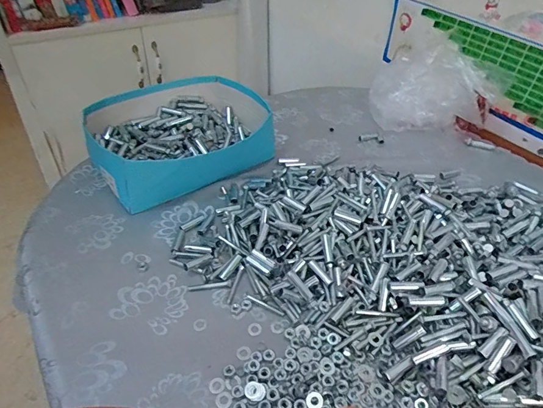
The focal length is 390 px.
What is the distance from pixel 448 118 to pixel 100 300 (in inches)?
28.21

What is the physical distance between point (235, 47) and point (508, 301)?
1.308 meters

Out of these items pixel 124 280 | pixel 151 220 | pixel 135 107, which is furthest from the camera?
pixel 135 107

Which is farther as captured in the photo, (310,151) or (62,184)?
(310,151)

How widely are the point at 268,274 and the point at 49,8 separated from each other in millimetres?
1021

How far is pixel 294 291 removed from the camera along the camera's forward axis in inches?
18.85

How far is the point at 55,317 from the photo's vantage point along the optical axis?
0.452 metres

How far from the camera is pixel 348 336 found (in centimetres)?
44.0

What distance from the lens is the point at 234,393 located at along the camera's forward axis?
395 mm

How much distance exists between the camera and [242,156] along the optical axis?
2.113ft

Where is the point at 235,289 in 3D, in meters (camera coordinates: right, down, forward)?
(-0.046, 0.109, 0.490)

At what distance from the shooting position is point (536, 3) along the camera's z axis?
2.245ft

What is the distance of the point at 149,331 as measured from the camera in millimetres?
443

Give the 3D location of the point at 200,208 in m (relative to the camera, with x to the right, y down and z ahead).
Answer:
(-0.111, 0.007, 0.604)

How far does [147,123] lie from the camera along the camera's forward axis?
2.296 feet

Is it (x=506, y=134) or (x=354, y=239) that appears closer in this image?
(x=354, y=239)

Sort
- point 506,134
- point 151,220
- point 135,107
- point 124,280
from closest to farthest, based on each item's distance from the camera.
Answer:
point 124,280, point 151,220, point 135,107, point 506,134

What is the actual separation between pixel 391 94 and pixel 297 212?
1.254ft

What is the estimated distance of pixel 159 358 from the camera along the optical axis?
1.378 ft

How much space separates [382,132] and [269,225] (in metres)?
0.382

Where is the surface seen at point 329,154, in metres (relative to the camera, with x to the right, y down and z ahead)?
(0.111, -0.095, 0.734)

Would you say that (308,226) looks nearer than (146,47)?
Yes

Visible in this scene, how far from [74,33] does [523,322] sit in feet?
3.856
